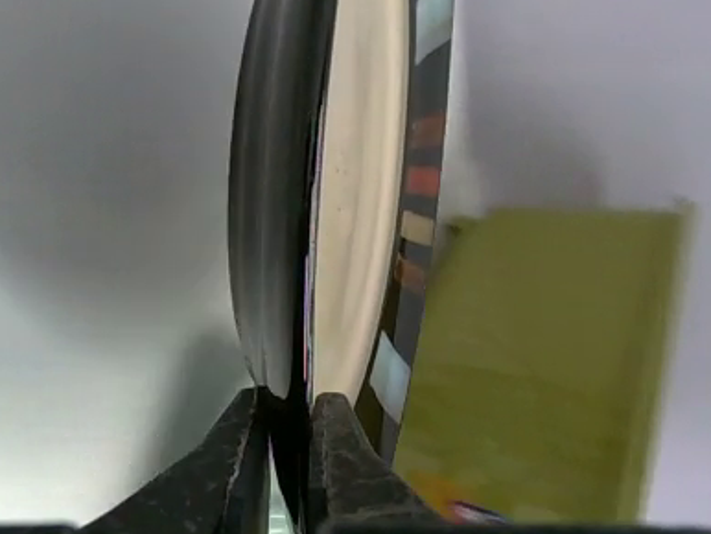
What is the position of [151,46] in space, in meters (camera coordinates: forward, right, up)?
(0.244, -0.068, 0.073)

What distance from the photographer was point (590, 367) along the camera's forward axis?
40.2cm

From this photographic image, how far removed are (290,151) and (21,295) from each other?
0.447 feet

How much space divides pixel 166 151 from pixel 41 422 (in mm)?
102

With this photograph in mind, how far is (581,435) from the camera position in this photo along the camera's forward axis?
0.38 m

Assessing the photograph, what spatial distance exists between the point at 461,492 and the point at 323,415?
1.065 ft

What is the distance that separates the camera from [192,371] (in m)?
0.28

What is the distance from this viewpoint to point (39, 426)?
0.22 metres

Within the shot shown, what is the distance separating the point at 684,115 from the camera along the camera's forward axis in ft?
1.73

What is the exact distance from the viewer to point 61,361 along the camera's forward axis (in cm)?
22.3

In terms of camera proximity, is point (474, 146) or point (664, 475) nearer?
point (474, 146)

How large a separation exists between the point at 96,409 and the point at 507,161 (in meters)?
0.45

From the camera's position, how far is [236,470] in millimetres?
96

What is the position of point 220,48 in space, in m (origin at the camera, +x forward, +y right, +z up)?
(0.276, -0.051, 0.081)

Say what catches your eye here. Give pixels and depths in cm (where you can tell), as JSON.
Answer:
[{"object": "black-rimmed cream plate", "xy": [341, 153]}, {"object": "olive plastic bin", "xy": [544, 359], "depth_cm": 41.5}]

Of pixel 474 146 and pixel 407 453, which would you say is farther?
pixel 474 146

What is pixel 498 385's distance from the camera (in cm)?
41.4

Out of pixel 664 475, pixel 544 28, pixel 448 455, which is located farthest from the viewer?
pixel 664 475
